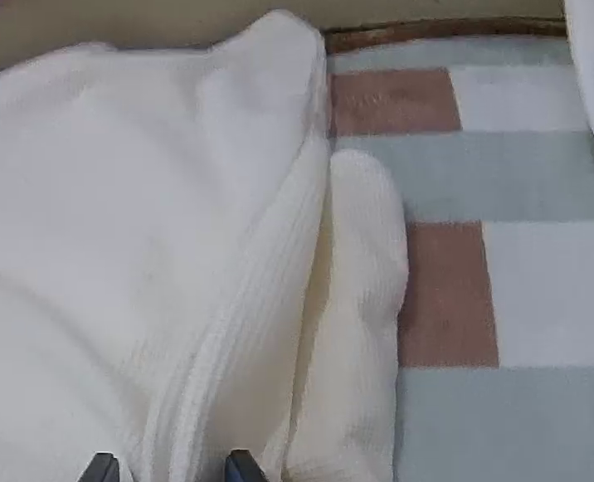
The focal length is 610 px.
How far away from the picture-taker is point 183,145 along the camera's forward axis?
266 mm

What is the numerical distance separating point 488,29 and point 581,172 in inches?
5.45

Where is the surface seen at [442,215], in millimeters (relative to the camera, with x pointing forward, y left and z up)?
(259, -62, 12)

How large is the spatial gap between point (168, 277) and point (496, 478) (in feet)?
0.426

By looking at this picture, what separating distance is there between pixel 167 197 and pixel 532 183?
0.159m

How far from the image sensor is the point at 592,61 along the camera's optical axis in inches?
10.33

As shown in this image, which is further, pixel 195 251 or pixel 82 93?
pixel 82 93

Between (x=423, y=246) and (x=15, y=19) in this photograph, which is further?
(x=15, y=19)

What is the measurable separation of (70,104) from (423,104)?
19.5 cm

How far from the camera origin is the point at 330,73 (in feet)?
1.160

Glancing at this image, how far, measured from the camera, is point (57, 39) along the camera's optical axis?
399mm

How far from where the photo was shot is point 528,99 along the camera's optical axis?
306 millimetres

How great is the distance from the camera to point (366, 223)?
0.225 m

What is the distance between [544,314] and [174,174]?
15.7 cm

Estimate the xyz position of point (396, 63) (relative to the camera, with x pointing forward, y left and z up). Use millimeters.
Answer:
(349, -61, 103)

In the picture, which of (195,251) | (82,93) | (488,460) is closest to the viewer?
(488,460)

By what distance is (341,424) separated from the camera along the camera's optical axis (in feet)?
0.520

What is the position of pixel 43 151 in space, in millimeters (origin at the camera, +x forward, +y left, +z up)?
(294, 127, 48)

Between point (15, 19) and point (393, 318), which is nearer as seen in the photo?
point (393, 318)

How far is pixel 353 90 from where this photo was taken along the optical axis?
0.337 meters

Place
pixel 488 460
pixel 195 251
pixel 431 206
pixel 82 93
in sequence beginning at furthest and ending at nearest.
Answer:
pixel 82 93
pixel 431 206
pixel 195 251
pixel 488 460

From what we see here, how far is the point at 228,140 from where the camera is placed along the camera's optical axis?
10.34 inches

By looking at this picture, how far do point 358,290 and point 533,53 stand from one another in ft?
0.723
